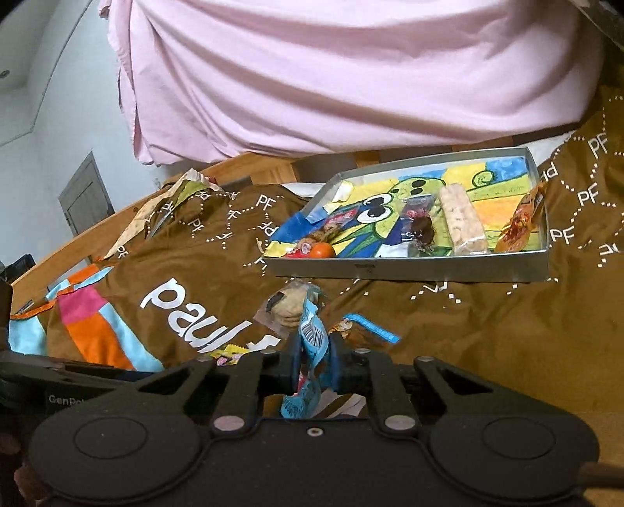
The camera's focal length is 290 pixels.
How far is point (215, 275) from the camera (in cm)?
42.0
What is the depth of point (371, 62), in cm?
42.8
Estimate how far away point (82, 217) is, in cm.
136.5
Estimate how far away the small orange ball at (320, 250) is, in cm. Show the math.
True size ≈ 2.9 cm
Endpoints: (310, 250), (334, 250)
Apparent size = 334 - 310 = 24 px
Depth = focal length × true size / apparent size = 290 × 2.9 / 24 = 35.0 cm
